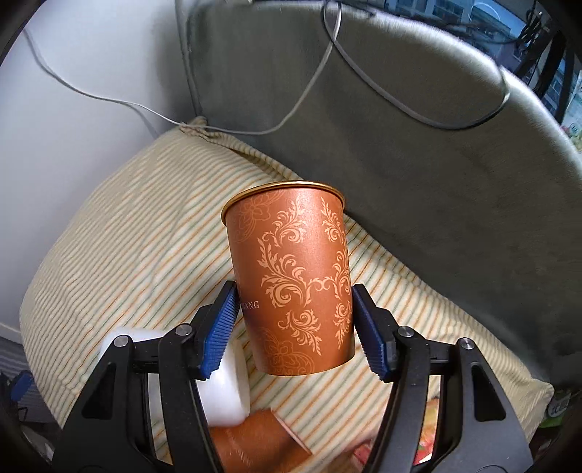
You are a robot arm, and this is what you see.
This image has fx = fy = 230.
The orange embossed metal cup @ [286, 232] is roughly 0.054 metres across.
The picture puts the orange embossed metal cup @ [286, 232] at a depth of 0.093 metres.
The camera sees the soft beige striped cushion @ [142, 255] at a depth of 0.198 metres.
